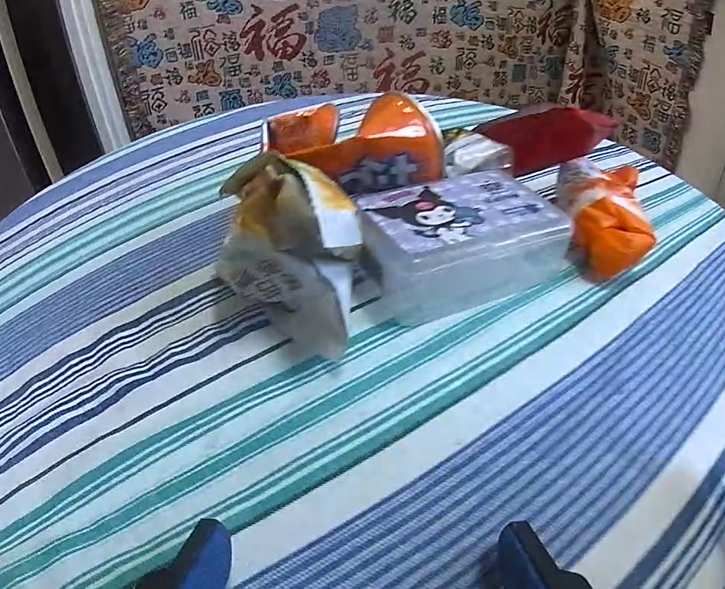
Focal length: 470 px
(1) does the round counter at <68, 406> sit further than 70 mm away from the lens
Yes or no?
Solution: yes
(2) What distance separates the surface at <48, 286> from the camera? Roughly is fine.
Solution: 232 mm
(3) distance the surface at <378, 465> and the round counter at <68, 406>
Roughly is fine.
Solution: 130 mm
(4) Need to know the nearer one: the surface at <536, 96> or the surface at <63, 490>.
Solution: the surface at <63, 490>
